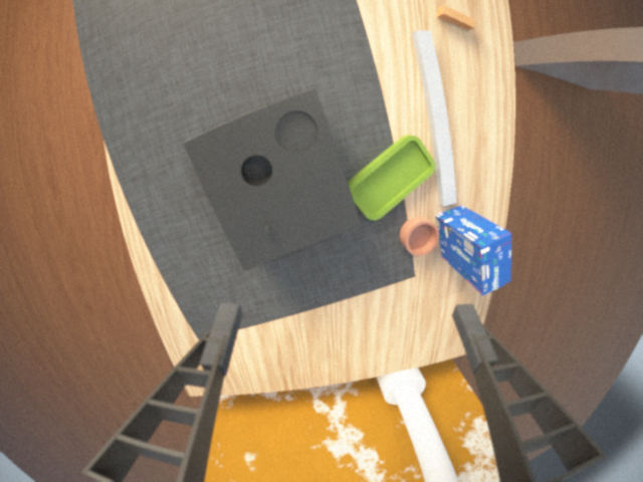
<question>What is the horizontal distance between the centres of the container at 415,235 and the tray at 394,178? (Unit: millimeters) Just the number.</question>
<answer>97</answer>
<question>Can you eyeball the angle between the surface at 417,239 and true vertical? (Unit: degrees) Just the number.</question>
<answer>90</answer>
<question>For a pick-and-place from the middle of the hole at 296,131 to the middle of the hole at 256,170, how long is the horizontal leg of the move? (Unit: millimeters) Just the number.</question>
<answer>56</answer>
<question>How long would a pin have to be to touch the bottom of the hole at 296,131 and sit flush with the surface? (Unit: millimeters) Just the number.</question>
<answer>5</answer>
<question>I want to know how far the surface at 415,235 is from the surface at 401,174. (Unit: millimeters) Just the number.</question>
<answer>94</answer>
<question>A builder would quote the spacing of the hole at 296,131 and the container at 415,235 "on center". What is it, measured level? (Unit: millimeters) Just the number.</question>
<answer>227</answer>
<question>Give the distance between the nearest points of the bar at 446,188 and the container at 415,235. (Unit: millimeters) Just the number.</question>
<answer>29</answer>
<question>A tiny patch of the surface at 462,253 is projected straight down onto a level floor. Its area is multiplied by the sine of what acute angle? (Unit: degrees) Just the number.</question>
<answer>0</answer>
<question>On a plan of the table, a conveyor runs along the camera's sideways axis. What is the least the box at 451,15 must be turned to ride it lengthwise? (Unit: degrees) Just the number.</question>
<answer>10</answer>
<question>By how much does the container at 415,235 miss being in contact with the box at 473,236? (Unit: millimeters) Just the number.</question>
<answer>9</answer>
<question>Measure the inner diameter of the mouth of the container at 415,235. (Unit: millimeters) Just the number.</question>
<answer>45</answer>
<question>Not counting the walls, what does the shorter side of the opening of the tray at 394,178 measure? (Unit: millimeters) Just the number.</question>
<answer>50</answer>
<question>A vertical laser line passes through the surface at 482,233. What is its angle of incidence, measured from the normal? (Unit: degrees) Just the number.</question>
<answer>90</answer>
